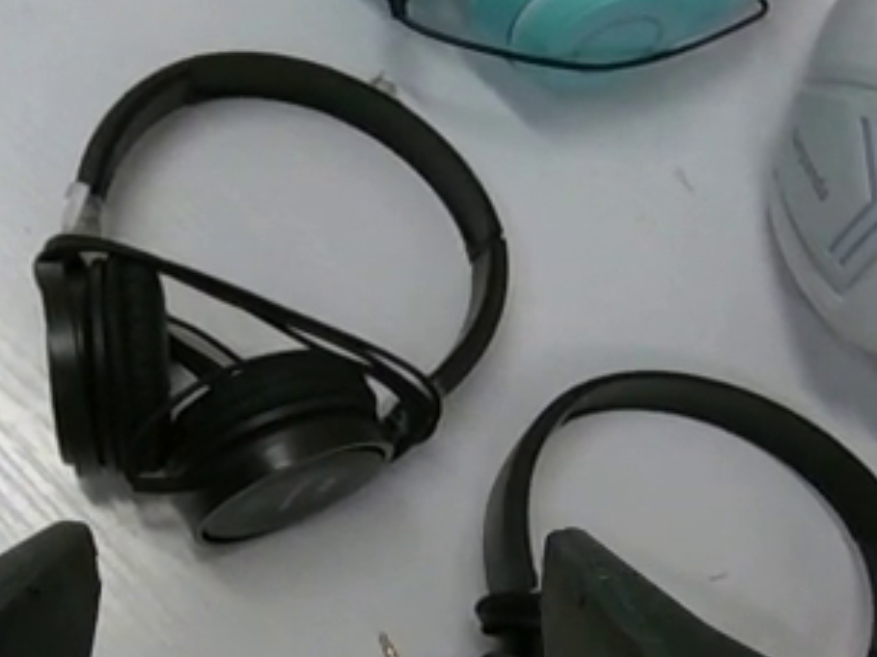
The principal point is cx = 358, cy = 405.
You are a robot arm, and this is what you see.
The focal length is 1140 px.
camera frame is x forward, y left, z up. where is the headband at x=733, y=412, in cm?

(39.9, -13.2, -0.2)

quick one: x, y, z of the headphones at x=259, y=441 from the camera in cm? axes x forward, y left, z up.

(31.9, 2.8, -1.0)

